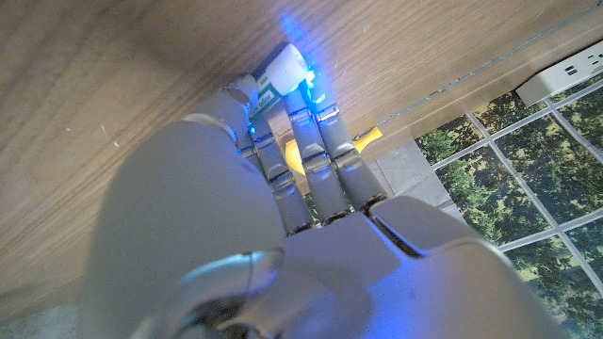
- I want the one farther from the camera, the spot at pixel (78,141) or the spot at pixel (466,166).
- the spot at pixel (466,166)
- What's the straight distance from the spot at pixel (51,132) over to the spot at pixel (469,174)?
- 66.2 cm
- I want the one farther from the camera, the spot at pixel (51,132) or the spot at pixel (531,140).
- the spot at pixel (531,140)
